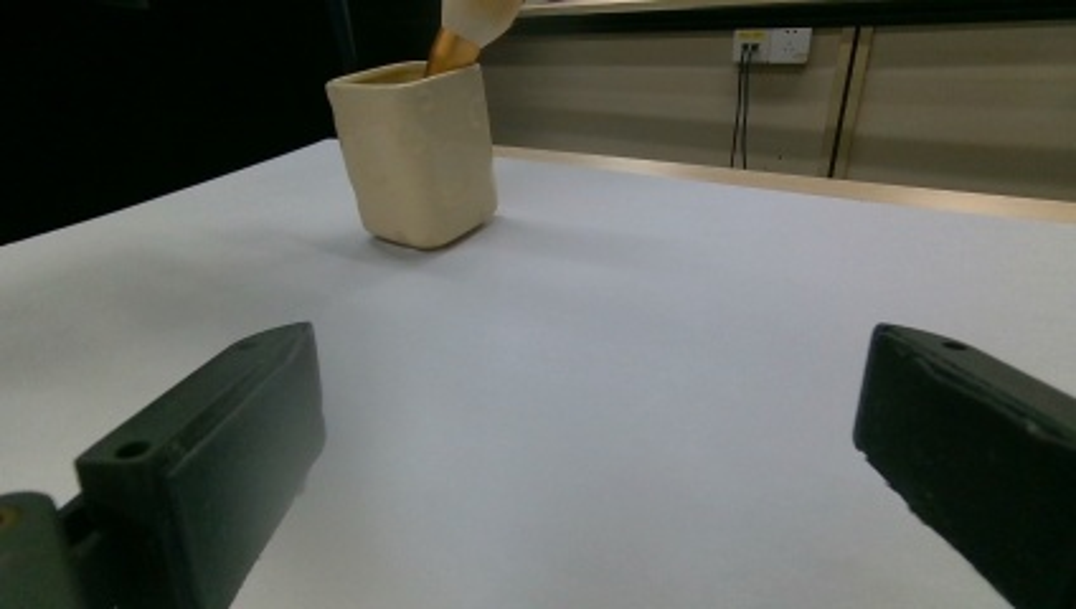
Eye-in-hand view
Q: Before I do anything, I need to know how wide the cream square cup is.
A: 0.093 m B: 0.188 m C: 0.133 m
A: A
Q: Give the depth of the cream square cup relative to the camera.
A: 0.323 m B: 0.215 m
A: A
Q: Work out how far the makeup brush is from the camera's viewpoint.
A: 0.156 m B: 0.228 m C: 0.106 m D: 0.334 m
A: D
